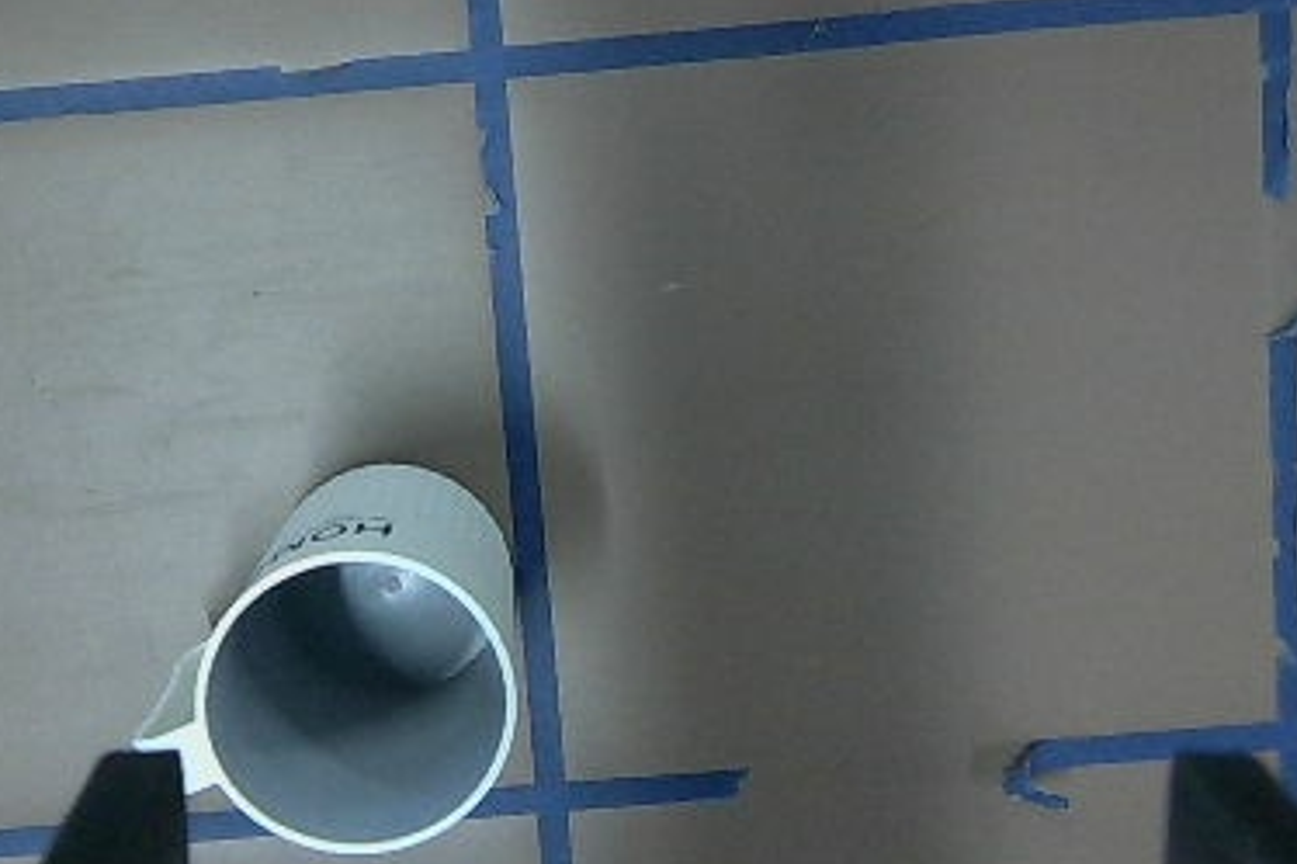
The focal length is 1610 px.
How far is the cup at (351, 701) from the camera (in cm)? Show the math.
True size ~ 11.1 cm
Opposite edges: (260, 821), (492, 517)
Apparent size = sqrt((492 - 260)**2 + (821 - 517)**2) = 382 px
Distance from the camera = focal length * true size / apparent size = 1610 * 11.1 / 382 = 46.8 cm
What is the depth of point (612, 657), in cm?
51.6
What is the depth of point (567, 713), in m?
0.52
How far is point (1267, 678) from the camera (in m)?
0.52
